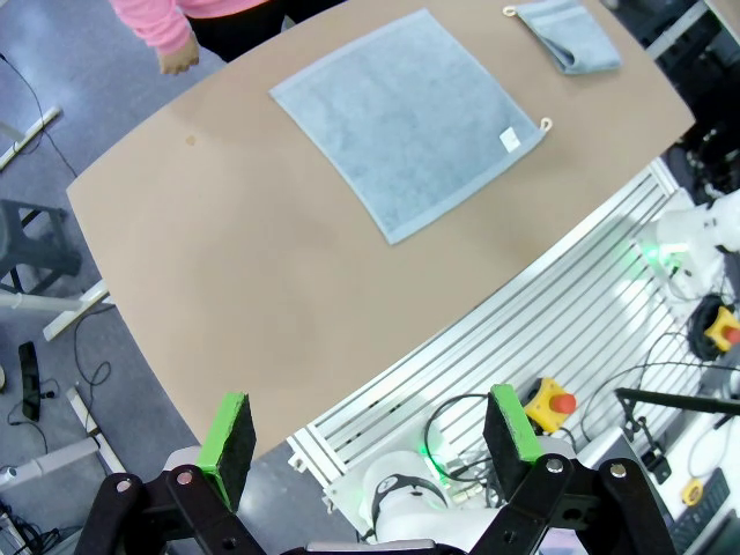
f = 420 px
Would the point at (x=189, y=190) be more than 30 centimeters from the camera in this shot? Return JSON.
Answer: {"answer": true}
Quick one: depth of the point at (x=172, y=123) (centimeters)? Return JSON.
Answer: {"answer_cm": 64.9}
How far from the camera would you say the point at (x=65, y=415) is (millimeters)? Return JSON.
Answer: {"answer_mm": 1423}
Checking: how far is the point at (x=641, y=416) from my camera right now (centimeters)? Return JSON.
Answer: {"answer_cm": 72.2}
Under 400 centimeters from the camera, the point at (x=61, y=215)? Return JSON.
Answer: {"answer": true}
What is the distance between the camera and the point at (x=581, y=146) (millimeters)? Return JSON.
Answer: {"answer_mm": 670}
